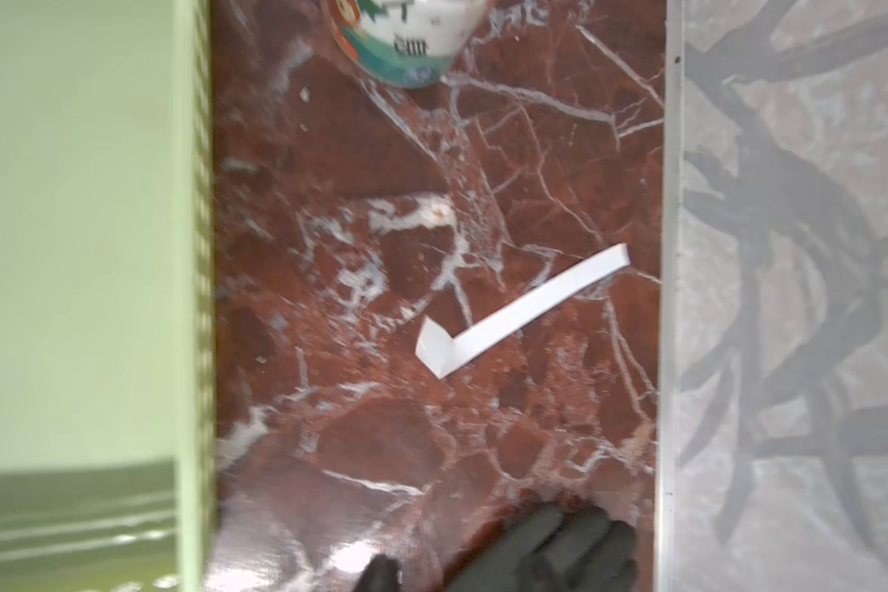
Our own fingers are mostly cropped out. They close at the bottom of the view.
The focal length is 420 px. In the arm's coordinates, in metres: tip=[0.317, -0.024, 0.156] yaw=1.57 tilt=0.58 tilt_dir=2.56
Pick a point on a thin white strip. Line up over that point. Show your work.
Thin white strip: at (443, 351)
Going straight down, the gripper lands at: (370, 431)
Offset right in the picture: about 0.042 m
Offset up in the picture: about 0.041 m
Picture right, in the arm's axes = (cos(yaw), sin(yaw)) = (cos(1.57), sin(1.57)) = (0.001, 1.000)
Picture up, in the arm's axes = (-sin(yaw), cos(yaw)) = (-1.000, 0.001)
Move = offset right * picture right + offset up * picture up = 0.042 * (0.001, 1.000) + 0.041 * (-1.000, 0.001) = (-0.041, 0.042) m
Goal = tip + move = (0.317, -0.024) + (-0.041, 0.042) = (0.276, 0.018) m
Distance to move = sqrt((-0.041)^2 + 0.042^2) = 0.059 m
Lined up to begin with (within 0.02 m)? 0.059 >= 0.02, so no
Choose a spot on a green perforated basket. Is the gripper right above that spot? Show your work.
Green perforated basket: at (45, 232)
Going straight down, the gripper lands at: (370, 431)
Offset right in the picture: about -0.140 m
Offset up in the picture: about 0.089 m
Picture right, in the arm's axes = (cos(yaw), sin(yaw)) = (cos(1.57), sin(1.57)) = (0.001, 1.000)
Picture up, in the arm's axes = (-sin(yaw), cos(yaw)) = (-1.000, 0.001)
Move = offset right * picture right + offset up * picture up = -0.140 * (0.001, 1.000) + 0.089 * (-1.000, 0.001) = (-0.089, -0.140) m
Goal = tip + move = (0.317, -0.024) + (-0.089, -0.140) = (0.228, -0.164) m
Distance to move = sqrt((-0.089)^2 + (-0.140)^2) = 0.166 m
Lined up (within 0.02 m)? 0.166 >= 0.02, so no
